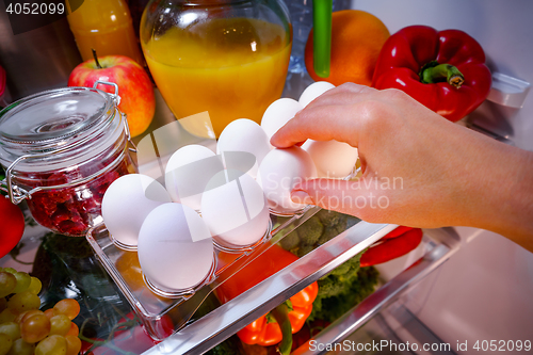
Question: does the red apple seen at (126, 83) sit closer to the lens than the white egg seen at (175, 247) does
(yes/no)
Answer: No

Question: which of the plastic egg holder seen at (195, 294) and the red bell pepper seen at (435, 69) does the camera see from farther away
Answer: I think the red bell pepper.

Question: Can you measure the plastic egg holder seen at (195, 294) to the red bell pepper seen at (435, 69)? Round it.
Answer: Roughly 28 centimeters in a straight line.

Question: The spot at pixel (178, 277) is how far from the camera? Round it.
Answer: About 24 centimeters.

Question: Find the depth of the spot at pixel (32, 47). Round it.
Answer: About 38 centimeters.

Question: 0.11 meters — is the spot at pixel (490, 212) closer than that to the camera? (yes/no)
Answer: No

